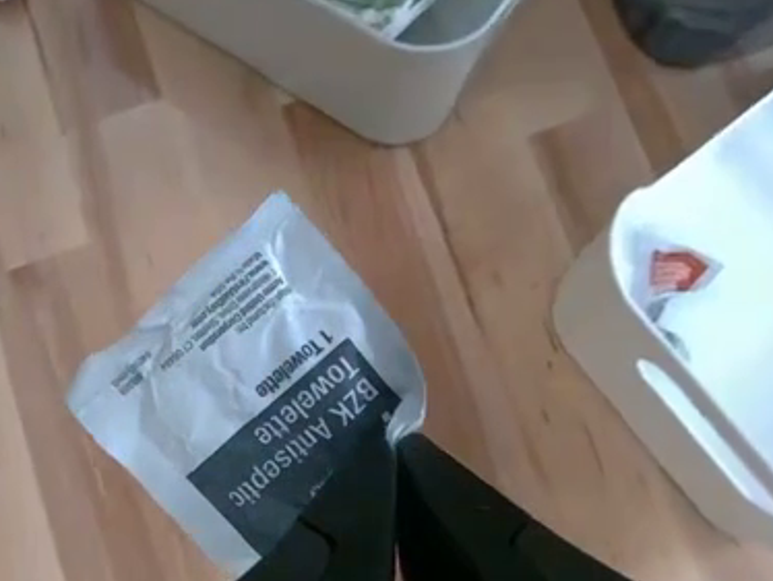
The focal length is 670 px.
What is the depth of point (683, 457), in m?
0.228
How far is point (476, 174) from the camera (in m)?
0.267
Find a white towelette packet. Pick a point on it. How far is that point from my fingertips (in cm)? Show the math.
Where the fingertips would meet: pixel (399, 460), depth ~ 10.9 cm
White towelette packet: pixel (249, 391), depth ~ 11.8 cm
Ahead = object depth - fingertip depth = 11.8 - 10.9 = 0.9 cm
Right of the fingertips ~ -2.6 cm
Down from the fingertips ~ -1.0 cm
Straight-line distance = sqrt(ahead**2 + right**2 + down**2) = sqrt(0.9**2 + (-2.6)**2 + (-1.0)**2) = 2.9 cm
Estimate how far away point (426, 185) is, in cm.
26.7
